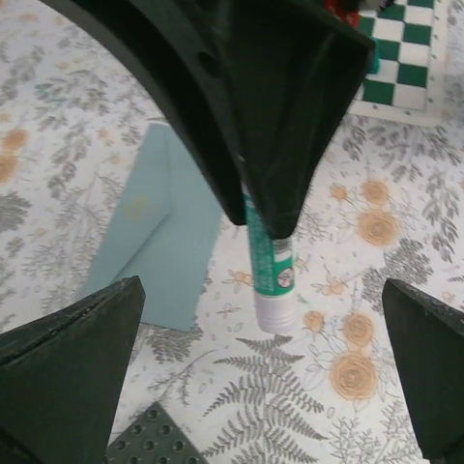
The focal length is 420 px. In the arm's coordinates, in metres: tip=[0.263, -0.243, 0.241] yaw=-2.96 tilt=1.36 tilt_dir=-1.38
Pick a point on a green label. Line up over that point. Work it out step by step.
Green label: pixel (273, 255)
Going straight down, the gripper lands at: (262, 326)
Offset right in the picture: about 0.005 m
Offset up in the picture: about 0.022 m
Picture right, in the arm's axes = (cos(yaw), sin(yaw)) = (cos(-2.96), sin(-2.96)) = (-0.984, -0.181)
Picture up, in the arm's axes = (-sin(yaw), cos(yaw)) = (0.181, -0.984)
Move = offset right * picture right + offset up * picture up = 0.005 * (-0.984, -0.181) + 0.022 * (0.181, -0.984) = (-0.001, -0.023) m
New position = tip + move = (0.263, -0.243) + (-0.001, -0.023) = (0.262, -0.266) m
Length of the move = sqrt((-0.001)^2 + (-0.023)^2) = 0.023 m
Lined up to begin with (within 0.02 m)? 0.023 >= 0.02, so no
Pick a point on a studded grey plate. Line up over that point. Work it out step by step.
Studded grey plate: pixel (153, 442)
Going straight down, the gripper lands at: (262, 326)
Offset right in the picture: about -0.091 m
Offset up in the picture: about -0.045 m
Picture right, in the arm's axes = (cos(yaw), sin(yaw)) = (cos(-2.96), sin(-2.96)) = (-0.984, -0.181)
Picture up, in the arm's axes = (-sin(yaw), cos(yaw)) = (0.181, -0.984)
Move = offset right * picture right + offset up * picture up = -0.091 * (-0.984, -0.181) + (-0.045) * (0.181, -0.984) = (0.081, 0.061) m
New position = tip + move = (0.263, -0.243) + (0.081, 0.061) = (0.344, -0.182) m
Length of the move = sqrt(0.081^2 + 0.061^2) = 0.101 m
Lined up to begin with (within 0.02 m)? 0.101 >= 0.02, so no
